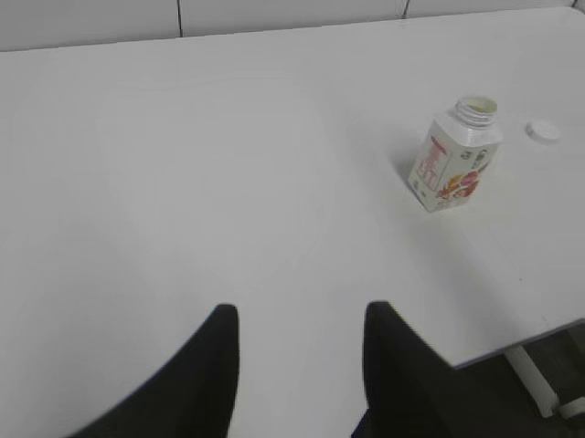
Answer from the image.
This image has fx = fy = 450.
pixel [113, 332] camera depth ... 37.2 cm
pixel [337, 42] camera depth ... 73.4 cm
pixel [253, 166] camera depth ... 52.0 cm
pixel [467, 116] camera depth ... 43.5 cm
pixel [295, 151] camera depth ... 54.5 cm
